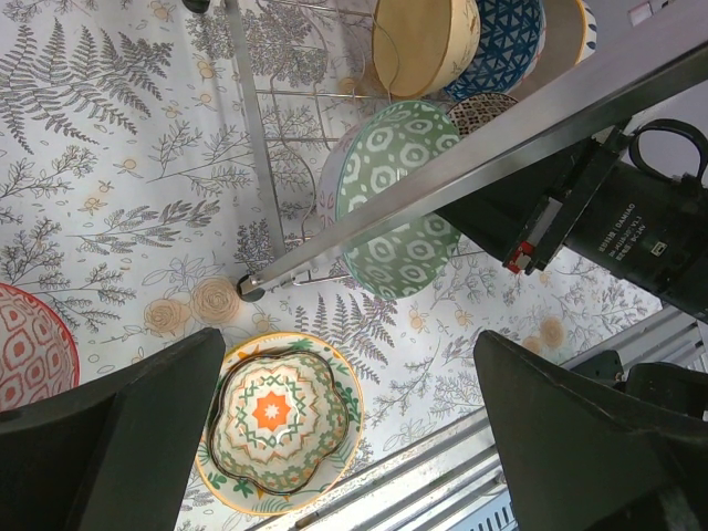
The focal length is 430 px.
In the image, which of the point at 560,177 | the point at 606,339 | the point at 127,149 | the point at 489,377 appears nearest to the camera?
the point at 489,377

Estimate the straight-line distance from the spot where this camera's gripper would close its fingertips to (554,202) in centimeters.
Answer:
15.8

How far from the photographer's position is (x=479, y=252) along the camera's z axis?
48.4 centimetres

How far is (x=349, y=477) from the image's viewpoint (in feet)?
1.252

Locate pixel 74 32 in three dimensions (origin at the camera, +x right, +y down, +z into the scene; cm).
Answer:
(-22.1, -18.8, 33.2)

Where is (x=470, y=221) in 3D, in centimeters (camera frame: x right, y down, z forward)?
(7.5, -3.3, 28.2)

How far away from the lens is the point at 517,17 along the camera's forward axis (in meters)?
0.391

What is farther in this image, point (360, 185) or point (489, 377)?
point (360, 185)

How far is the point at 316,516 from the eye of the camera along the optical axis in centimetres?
36.4

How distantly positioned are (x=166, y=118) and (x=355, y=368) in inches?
10.72

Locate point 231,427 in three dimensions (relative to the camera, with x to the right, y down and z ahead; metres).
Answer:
(-0.091, 0.114, 0.313)

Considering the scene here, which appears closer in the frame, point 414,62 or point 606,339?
point 414,62

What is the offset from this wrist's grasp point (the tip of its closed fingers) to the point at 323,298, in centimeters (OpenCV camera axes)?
(-2.6, 0.5, 24.6)

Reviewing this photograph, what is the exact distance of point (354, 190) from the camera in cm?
27.6

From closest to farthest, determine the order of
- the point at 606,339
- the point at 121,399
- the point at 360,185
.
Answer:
the point at 121,399 → the point at 360,185 → the point at 606,339

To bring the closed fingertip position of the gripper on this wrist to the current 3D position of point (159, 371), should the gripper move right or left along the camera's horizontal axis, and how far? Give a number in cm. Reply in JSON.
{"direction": "left", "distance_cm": 4.3}

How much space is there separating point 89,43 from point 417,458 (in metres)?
0.458

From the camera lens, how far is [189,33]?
0.372m

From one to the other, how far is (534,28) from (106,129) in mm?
377

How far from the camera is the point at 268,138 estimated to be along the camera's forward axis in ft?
1.285

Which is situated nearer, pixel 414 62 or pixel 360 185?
pixel 360 185

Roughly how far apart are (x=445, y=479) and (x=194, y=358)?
0.376 meters

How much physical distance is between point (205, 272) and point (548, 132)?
298mm

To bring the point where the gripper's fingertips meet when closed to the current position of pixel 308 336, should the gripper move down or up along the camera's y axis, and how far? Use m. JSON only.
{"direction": "down", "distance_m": 0.028}

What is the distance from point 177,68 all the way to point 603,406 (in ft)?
1.317

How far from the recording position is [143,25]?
356mm

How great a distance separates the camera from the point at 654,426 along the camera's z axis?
60 millimetres
